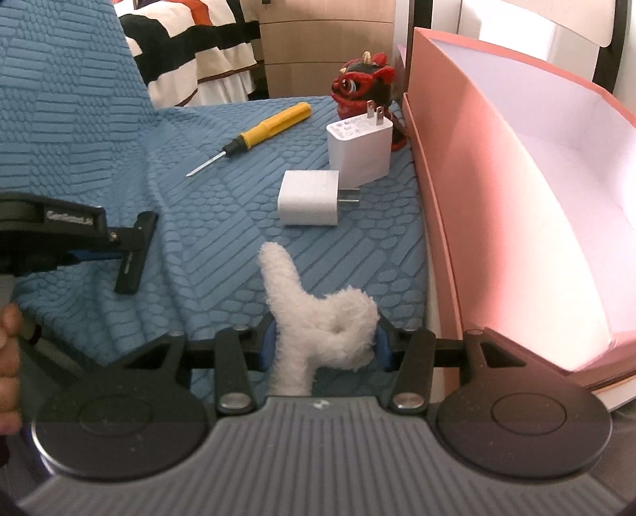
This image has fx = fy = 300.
Q: Next: the spot at x=446, y=320 or the spot at x=299, y=221, which is closer to the camera?
A: the spot at x=446, y=320
Q: Would you say the spot at x=240, y=365 sits under 20 centimetres away from the camera?
A: yes
Q: Which is nearer in depth, the spot at x=170, y=175 or the spot at x=260, y=41?
A: the spot at x=170, y=175
Q: camera to the spot at x=99, y=78 distance pls
(in centimetres)
A: 25.9 centimetres
